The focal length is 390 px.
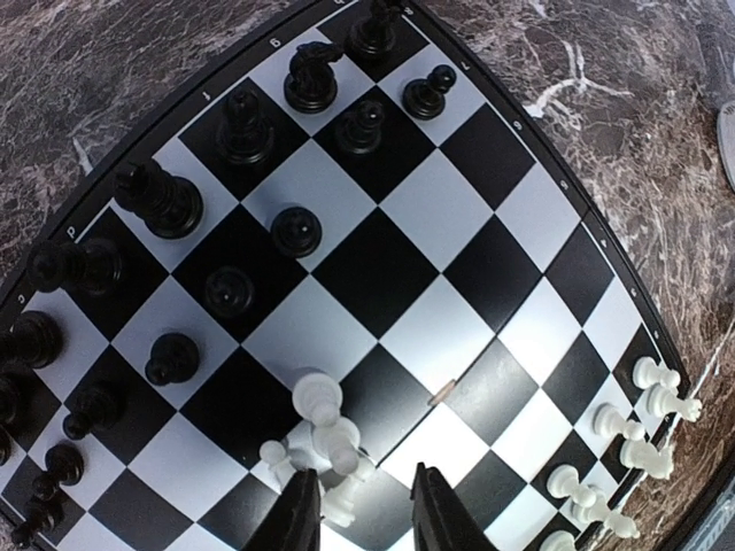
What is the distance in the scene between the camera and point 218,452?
117 mm

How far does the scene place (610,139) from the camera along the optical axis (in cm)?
17.3

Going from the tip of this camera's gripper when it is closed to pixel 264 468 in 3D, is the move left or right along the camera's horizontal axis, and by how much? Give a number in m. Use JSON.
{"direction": "left", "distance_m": 0.034}

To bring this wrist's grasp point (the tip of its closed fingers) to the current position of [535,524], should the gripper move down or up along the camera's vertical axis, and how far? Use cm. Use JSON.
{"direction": "down", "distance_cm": 6.0}

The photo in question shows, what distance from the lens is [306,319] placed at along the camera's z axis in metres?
0.123

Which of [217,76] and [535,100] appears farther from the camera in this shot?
[535,100]

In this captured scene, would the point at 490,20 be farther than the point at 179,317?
Yes

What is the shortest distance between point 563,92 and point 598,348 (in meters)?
0.126

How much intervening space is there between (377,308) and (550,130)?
0.122 metres

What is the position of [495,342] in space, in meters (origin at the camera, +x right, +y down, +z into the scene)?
(0.051, 0.024, 0.138)

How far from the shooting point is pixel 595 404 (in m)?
0.151

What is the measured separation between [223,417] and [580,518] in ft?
0.556

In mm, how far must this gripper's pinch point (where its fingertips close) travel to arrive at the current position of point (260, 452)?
41

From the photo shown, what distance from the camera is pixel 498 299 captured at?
0.454 ft

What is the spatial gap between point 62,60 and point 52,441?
0.152m

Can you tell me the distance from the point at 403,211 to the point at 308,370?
0.061 m

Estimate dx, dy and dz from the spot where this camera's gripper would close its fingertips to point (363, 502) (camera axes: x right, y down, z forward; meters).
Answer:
(0.000, 0.028, 0.035)

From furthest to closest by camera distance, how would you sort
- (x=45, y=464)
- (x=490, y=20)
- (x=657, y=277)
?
(x=657, y=277) → (x=490, y=20) → (x=45, y=464)

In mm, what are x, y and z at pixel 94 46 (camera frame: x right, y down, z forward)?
(-110, -97, 119)

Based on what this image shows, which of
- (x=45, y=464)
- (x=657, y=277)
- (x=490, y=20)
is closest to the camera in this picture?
(x=45, y=464)

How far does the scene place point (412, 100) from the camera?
126mm

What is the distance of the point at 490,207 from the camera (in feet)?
0.451

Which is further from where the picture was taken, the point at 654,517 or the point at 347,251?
the point at 654,517

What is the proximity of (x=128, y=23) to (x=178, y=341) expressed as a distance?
134mm

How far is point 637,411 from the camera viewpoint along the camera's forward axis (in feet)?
0.521

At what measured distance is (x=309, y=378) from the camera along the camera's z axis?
119 millimetres

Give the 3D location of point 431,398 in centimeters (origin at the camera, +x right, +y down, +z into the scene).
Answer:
(2.6, 4.3, 13.3)
